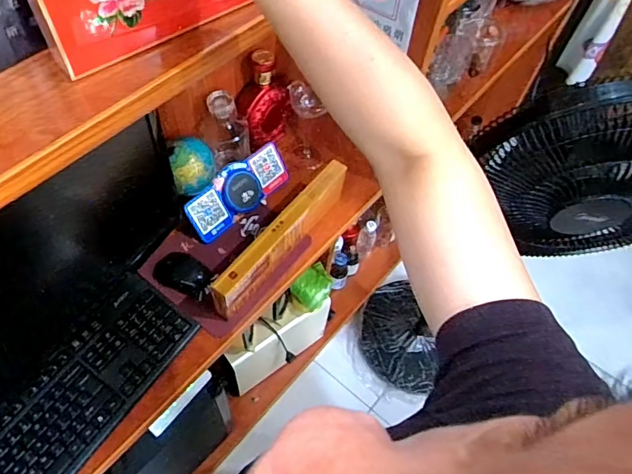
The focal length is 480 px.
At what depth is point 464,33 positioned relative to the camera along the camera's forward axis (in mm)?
1080

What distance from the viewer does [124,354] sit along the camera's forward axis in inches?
26.96

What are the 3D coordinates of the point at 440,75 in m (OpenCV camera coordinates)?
(0.257, -0.335, 1.008)

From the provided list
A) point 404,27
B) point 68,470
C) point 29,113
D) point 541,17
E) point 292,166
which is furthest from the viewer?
point 541,17

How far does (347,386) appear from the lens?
1411mm

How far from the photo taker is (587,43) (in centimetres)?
150.7

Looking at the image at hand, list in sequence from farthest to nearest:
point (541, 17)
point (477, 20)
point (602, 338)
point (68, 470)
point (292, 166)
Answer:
point (602, 338), point (541, 17), point (477, 20), point (292, 166), point (68, 470)

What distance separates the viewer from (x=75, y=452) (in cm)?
62.3

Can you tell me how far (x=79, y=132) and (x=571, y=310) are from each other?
1.663 meters

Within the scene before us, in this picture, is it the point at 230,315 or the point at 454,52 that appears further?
the point at 454,52

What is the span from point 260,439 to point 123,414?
77.0 cm

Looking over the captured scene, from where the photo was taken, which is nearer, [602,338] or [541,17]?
[541,17]

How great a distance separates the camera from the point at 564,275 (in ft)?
5.212

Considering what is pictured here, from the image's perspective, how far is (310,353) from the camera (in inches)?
56.09

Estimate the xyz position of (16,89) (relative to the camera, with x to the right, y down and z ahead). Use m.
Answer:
(-0.213, -0.105, 0.324)

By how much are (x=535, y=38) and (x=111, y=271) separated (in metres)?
1.182

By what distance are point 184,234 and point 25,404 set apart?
0.353 meters

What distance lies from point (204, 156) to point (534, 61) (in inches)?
40.90

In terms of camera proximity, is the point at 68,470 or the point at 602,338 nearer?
the point at 68,470

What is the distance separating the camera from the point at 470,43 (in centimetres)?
108.2

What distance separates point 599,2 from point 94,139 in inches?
62.77

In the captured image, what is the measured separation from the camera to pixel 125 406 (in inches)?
26.11

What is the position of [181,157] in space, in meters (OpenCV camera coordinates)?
(-0.217, -0.128, 0.749)
